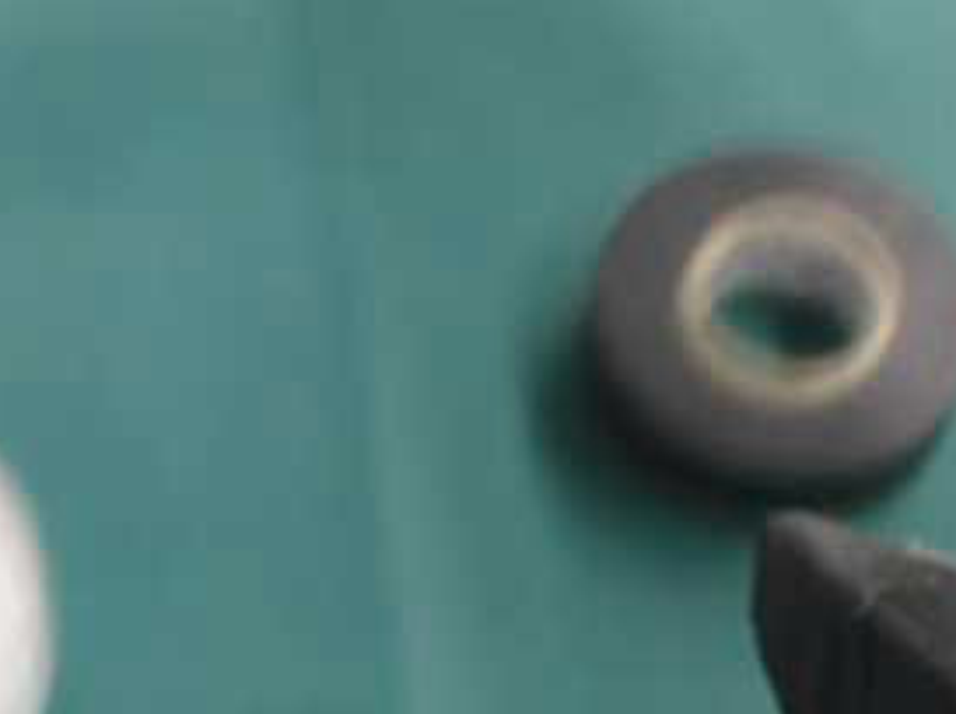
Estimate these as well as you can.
The camera's distance to the green cloth located at (152, 64) comes out to 17.1 inches.
From the image, the width of the black tape roll is estimated at 2.6 inches.
The picture puts the black tape roll at a depth of 15.5 inches.
